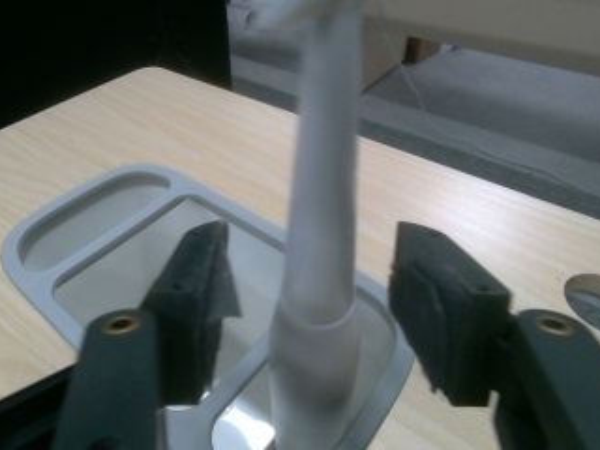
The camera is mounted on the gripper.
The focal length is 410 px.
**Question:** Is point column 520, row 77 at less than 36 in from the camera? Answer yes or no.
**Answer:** no

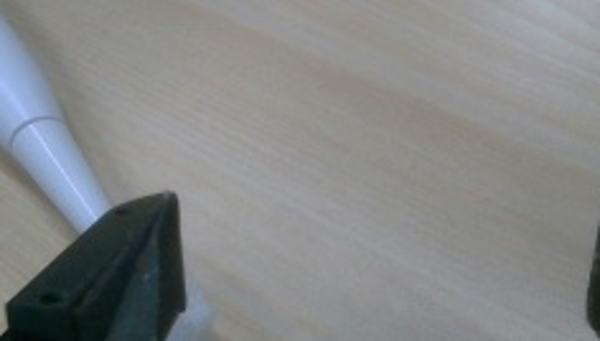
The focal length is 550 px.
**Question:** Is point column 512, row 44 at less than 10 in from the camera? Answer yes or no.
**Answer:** yes

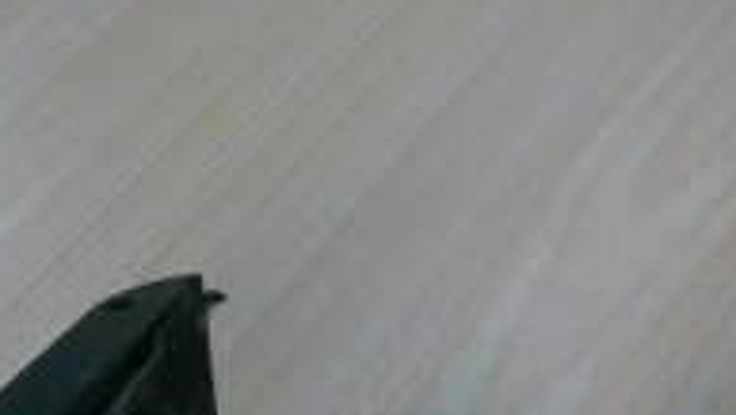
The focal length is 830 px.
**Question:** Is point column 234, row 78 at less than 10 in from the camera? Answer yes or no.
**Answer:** yes

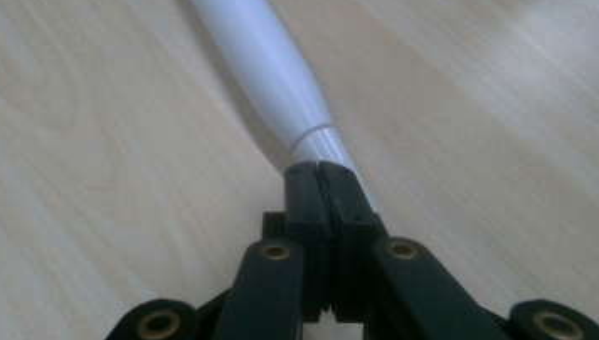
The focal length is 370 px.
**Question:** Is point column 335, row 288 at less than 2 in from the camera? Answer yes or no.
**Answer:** no

